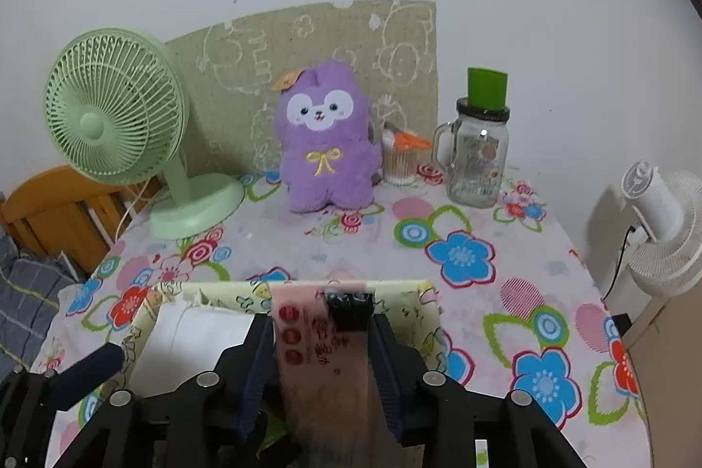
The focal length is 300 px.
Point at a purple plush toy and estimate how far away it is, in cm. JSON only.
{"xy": [331, 161], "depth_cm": 36.9}
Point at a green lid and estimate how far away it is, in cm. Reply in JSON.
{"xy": [486, 85], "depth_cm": 27.0}
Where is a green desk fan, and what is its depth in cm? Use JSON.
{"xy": [116, 96], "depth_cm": 23.2}
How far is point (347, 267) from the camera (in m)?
0.325
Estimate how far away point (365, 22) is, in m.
0.347
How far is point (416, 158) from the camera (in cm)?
41.1
